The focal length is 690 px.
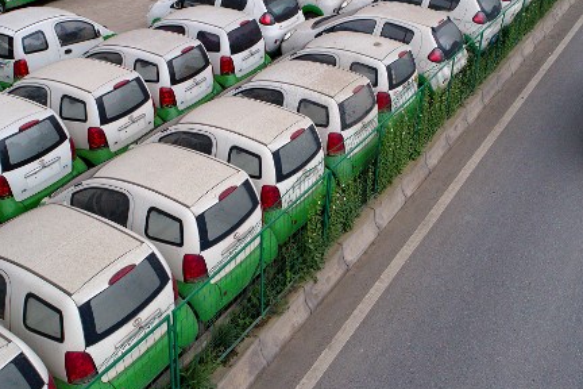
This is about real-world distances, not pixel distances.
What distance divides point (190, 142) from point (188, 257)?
184 cm

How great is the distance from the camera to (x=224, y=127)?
775 centimetres

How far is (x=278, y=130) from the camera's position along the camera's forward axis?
25.2ft

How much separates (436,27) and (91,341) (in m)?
7.92

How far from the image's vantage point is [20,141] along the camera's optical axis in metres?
8.07

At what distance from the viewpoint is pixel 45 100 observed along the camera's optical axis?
9087 mm

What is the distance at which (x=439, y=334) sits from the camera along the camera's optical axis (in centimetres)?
736

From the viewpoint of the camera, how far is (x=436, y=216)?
9286mm

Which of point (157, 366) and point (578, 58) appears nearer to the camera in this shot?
point (157, 366)

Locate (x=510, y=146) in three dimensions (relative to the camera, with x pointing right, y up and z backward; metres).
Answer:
(3.48, 0.77, -10.99)

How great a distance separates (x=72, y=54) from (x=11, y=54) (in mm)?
1073

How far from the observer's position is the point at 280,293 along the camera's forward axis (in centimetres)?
740

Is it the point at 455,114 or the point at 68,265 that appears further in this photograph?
the point at 455,114

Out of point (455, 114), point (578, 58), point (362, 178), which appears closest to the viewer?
point (362, 178)

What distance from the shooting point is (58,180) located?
8.59 m

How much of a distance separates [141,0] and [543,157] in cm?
1150

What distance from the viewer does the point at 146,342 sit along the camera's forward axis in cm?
573

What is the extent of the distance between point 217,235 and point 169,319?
3.62 ft

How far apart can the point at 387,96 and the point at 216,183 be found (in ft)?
12.5

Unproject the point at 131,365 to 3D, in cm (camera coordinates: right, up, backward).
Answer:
(-128, -136, -562)

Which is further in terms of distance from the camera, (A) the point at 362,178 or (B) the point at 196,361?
(A) the point at 362,178

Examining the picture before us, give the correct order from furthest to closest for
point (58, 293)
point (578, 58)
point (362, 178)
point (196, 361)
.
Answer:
point (578, 58) → point (362, 178) → point (196, 361) → point (58, 293)

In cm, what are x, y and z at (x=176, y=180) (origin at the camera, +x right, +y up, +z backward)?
(-113, 14, -672)
